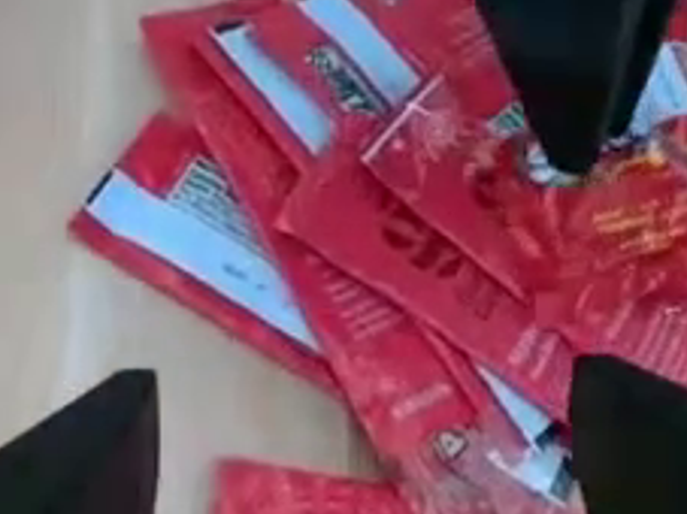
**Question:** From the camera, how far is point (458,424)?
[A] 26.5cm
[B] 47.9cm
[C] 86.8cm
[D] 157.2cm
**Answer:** [A]

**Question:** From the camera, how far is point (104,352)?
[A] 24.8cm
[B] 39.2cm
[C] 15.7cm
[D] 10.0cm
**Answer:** [A]

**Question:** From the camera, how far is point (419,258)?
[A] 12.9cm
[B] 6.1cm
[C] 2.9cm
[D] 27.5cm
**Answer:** [D]

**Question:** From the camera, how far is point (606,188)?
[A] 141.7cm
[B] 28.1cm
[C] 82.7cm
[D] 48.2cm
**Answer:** [B]

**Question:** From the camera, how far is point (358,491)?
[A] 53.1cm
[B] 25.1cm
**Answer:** [B]

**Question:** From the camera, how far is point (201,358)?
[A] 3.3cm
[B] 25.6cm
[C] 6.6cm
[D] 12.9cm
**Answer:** [B]

